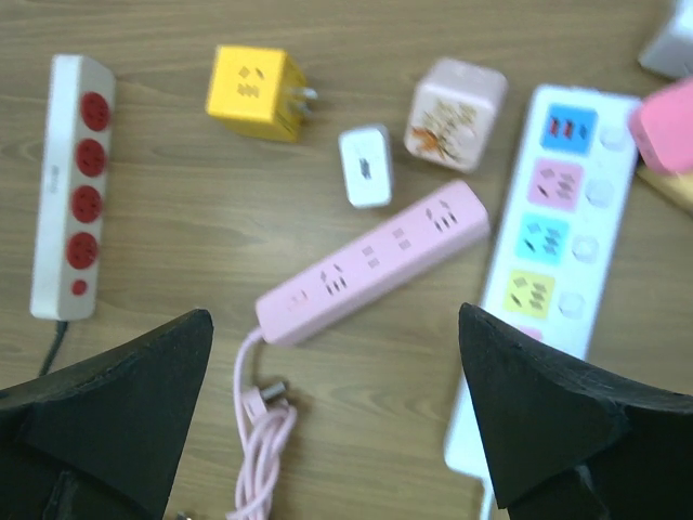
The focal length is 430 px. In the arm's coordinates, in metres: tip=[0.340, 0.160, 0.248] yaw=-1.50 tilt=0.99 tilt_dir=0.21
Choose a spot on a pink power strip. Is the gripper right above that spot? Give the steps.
Pink power strip: pixel (446, 221)
Going straight down, the gripper lands at: (398, 312)
Error right in the image ~ 0.042 m
Error up in the image ~ 0.067 m
Image right, in the arm's axes = (cos(yaw), sin(yaw)) = (cos(-1.50), sin(-1.50)) = (0.071, -0.997)
Image up, in the arm's axes = (-sin(yaw), cos(yaw)) = (0.997, 0.071)
Move = error right * image right + error up * image up = 0.042 * (0.071, -0.997) + 0.067 * (0.997, 0.071) = (0.070, -0.037) m
Goal = tip + move = (0.340, 0.160) + (0.070, -0.037) = (0.410, 0.123) m
Length of the move = sqrt(0.070**2 + (-0.037)**2) = 0.079 m
Lined up (within 0.02 m)? 0.079 >= 0.02, so no
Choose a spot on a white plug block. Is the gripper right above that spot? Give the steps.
White plug block: pixel (82, 86)
Going straight down, the gripper lands at: (398, 312)
Error right in the image ~ -0.281 m
Error up in the image ~ 0.209 m
Image right, in the arm's axes = (cos(yaw), sin(yaw)) = (cos(-1.50), sin(-1.50)) = (0.071, -0.997)
Image up, in the arm's axes = (-sin(yaw), cos(yaw)) = (0.997, 0.071)
Move = error right * image right + error up * image up = -0.281 * (0.071, -0.997) + 0.209 * (0.997, 0.071) = (0.188, 0.295) m
Goal = tip + move = (0.340, 0.160) + (0.188, 0.295) = (0.528, 0.455) m
Length of the move = sqrt(0.188**2 + 0.295**2) = 0.350 m
Lined up (within 0.02 m)? 0.350 >= 0.02, so no
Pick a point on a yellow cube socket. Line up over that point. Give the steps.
Yellow cube socket: pixel (258, 94)
Going straight down, the gripper lands at: (398, 312)
Error right in the image ~ -0.098 m
Error up in the image ~ 0.169 m
Image right, in the arm's axes = (cos(yaw), sin(yaw)) = (cos(-1.50), sin(-1.50)) = (0.071, -0.997)
Image up, in the arm's axes = (-sin(yaw), cos(yaw)) = (0.997, 0.071)
Move = error right * image right + error up * image up = -0.098 * (0.071, -0.997) + 0.169 * (0.997, 0.071) = (0.162, 0.110) m
Goal = tip + move = (0.340, 0.160) + (0.162, 0.110) = (0.502, 0.270) m
Length of the move = sqrt(0.162**2 + 0.110**2) = 0.196 m
Lined up before moving (within 0.02 m)? 0.196 >= 0.02, so no
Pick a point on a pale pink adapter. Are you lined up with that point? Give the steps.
Pale pink adapter: pixel (661, 125)
Going straight down, the gripper lands at: (398, 312)
Error right in the image ~ 0.186 m
Error up in the image ~ 0.124 m
Image right, in the arm's axes = (cos(yaw), sin(yaw)) = (cos(-1.50), sin(-1.50)) = (0.071, -0.997)
Image up, in the arm's axes = (-sin(yaw), cos(yaw)) = (0.997, 0.071)
Move = error right * image right + error up * image up = 0.186 * (0.071, -0.997) + 0.124 * (0.997, 0.071) = (0.137, -0.177) m
Goal = tip + move = (0.340, 0.160) + (0.137, -0.177) = (0.477, -0.017) m
Length of the move = sqrt(0.137**2 + (-0.177)**2) = 0.224 m
Lined up (within 0.02 m)? 0.224 >= 0.02, so no
